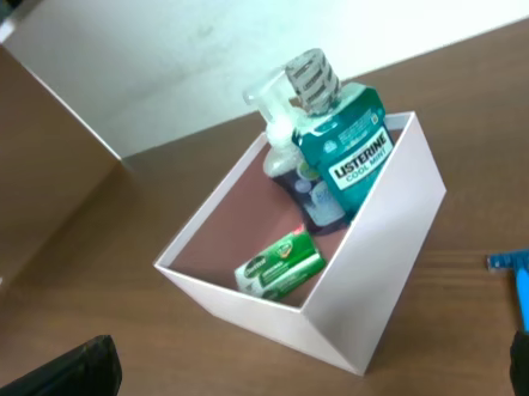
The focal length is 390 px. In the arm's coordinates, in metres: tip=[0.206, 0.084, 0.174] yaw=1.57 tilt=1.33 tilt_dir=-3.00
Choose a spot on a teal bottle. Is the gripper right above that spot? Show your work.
Teal bottle: pixel (345, 142)
Where the gripper would land: below the image
Error right in the image ≈ -0.007 m
Error up in the image ≈ 0.216 m
Image right, in the arm's axes = (cos(yaw), sin(yaw)) = (cos(1.57), sin(1.57)) = (0.001, 1.000)
Image up, in the arm's axes = (-sin(yaw), cos(yaw)) = (-1.000, 0.001)
Move = error right × image right + error up × image up = -0.007 × (0.001, 1.000) + 0.216 × (-1.000, 0.001) = (-0.216, -0.007) m
New position = tip + move = (0.206, 0.084) + (-0.216, -0.007) = (-0.010, 0.077) m
Distance to move = √((-0.216)² + (-0.007)²) = 0.216 m
Lined up (within 0.02 m)? 0.216 ≥ 0.02, so no
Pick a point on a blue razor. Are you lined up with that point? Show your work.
Blue razor: pixel (517, 261)
Where the gripper would land: below the image
Error right in the image ≈ 0.074 m
Error up in the image ≈ 0.137 m
Image right, in the arm's axes = (cos(yaw), sin(yaw)) = (cos(1.57), sin(1.57)) = (0.001, 1.000)
Image up, in the arm's axes = (-sin(yaw), cos(yaw)) = (-1.000, 0.001)
Move = error right × image right + error up × image up = 0.074 × (0.001, 1.000) + 0.137 × (-1.000, 0.001) = (-0.137, 0.074) m
New position = tip + move = (0.206, 0.084) + (-0.137, 0.074) = (0.069, 0.158) m
Distance to move = √((-0.137)² + 0.074²) = 0.156 m
Lined up (within 0.02 m)? 0.156 ≥ 0.02, so no
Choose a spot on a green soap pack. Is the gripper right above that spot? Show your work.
Green soap pack: pixel (289, 262)
Where the gripper would land: below the image
Error right in the image ≈ -0.107 m
Error up in the image ≈ 0.201 m
Image right, in the arm's axes = (cos(yaw), sin(yaw)) = (cos(1.57), sin(1.57)) = (0.001, 1.000)
Image up, in the arm's axes = (-sin(yaw), cos(yaw)) = (-1.000, 0.001)
Move = error right × image right + error up × image up = -0.107 × (0.001, 1.000) + 0.201 × (-1.000, 0.001) = (-0.201, -0.107) m
New position = tip + move = (0.206, 0.084) + (-0.201, -0.107) = (0.005, -0.023) m
Distance to move = √((-0.201)² + (-0.107)²) = 0.228 m
Lined up (within 0.02 m)? 0.228 ≥ 0.02, so no
